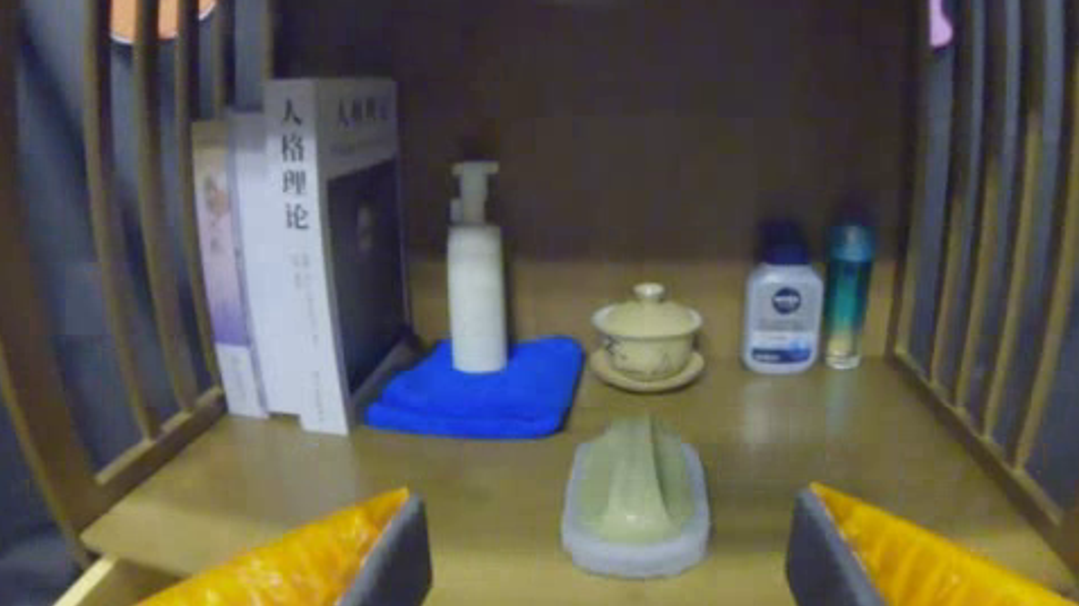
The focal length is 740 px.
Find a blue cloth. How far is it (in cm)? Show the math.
Location: (453, 403)
Edge pixels: (385, 387), (575, 387)
Apparent size = 575 - 385 = 190 px
Real size ≈ 13.7 cm
Distance = focal length · real size / apparent size = 740 · 13.7 / 190 = 53.4 cm
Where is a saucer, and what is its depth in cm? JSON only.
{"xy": [643, 385], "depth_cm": 54.8}
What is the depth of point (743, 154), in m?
0.589
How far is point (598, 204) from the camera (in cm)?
60.0
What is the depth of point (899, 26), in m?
0.558
